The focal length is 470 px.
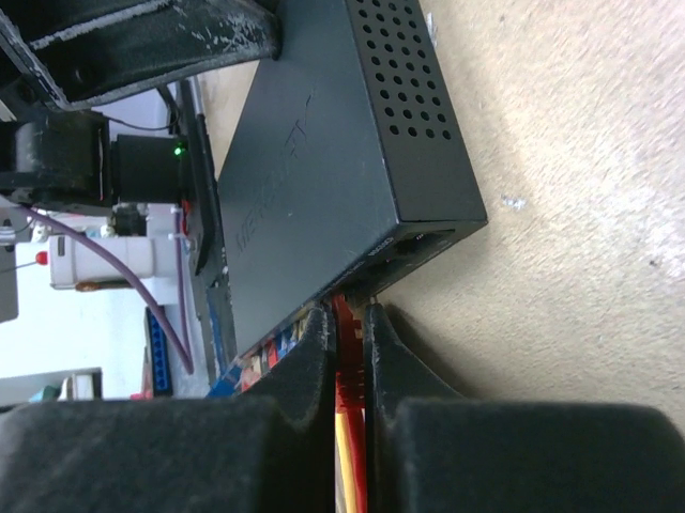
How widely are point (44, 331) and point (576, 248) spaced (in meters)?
2.924

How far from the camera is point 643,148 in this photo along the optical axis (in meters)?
0.075

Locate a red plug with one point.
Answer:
(350,353)

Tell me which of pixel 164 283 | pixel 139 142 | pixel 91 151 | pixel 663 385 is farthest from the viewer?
pixel 164 283

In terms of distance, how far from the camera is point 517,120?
9.9 centimetres

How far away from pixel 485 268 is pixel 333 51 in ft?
0.224

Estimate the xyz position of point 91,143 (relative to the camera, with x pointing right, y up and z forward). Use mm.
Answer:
(-205, 92, 385)

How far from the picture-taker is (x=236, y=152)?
217mm

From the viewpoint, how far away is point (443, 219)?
0.102 metres

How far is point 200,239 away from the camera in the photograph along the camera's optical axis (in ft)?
1.296

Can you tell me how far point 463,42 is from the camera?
0.113m

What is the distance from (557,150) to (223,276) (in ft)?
1.000

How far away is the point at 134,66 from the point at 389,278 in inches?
4.68

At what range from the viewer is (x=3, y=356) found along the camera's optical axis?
2.423 metres

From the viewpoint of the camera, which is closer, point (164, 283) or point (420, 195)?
point (420, 195)

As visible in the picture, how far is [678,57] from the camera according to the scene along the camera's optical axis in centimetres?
7.0

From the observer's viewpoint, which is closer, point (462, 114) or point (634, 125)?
point (634, 125)

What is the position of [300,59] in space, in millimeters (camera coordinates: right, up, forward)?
(-13, 60, 143)
